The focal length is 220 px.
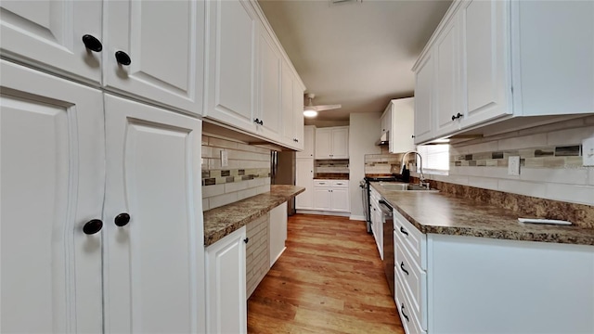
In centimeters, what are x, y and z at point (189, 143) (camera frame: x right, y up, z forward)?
(-40, 9, 82)

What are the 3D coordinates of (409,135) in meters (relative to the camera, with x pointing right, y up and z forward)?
(1.77, 0.49, 3.40)

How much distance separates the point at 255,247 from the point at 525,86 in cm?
207

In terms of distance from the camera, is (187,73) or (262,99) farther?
(262,99)

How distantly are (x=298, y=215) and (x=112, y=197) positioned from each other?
4611 mm

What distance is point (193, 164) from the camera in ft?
2.72

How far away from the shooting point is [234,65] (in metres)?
1.17

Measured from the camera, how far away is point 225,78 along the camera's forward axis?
3.57ft

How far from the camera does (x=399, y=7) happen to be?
5.45 feet

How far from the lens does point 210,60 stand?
3.18ft

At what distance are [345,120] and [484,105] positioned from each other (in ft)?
14.1

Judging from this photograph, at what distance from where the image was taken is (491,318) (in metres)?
1.04

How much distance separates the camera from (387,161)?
462 cm

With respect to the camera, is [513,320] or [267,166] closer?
[513,320]

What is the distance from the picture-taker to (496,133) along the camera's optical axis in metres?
1.48

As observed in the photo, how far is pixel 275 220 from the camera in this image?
8.34 feet

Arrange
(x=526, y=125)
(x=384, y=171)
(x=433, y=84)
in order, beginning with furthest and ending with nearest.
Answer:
(x=384, y=171) → (x=433, y=84) → (x=526, y=125)

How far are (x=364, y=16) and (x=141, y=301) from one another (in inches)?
86.7

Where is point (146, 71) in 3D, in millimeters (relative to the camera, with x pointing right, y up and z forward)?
(-454, 286, 654)

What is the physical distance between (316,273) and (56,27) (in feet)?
8.17

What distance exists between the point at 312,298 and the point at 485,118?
6.02 feet

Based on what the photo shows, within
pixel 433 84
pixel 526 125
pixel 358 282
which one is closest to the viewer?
pixel 526 125

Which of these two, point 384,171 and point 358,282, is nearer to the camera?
point 358,282
